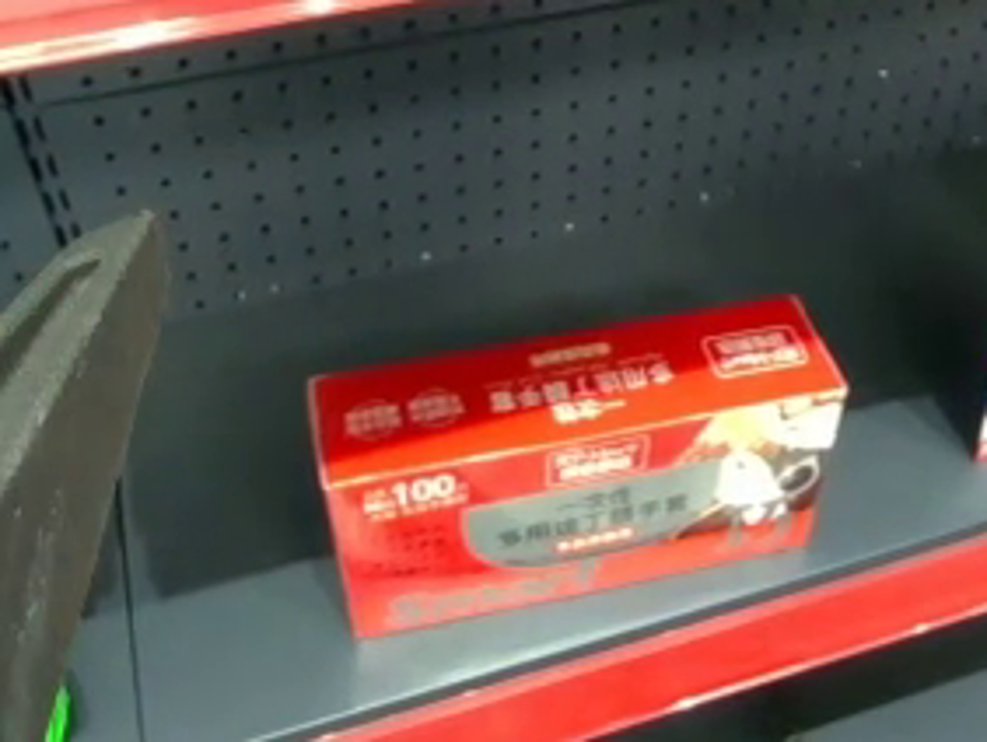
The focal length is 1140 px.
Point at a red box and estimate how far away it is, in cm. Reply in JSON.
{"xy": [561, 467], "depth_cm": 50.8}
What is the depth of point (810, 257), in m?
0.771
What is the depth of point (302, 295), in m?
0.770
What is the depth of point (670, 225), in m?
0.803
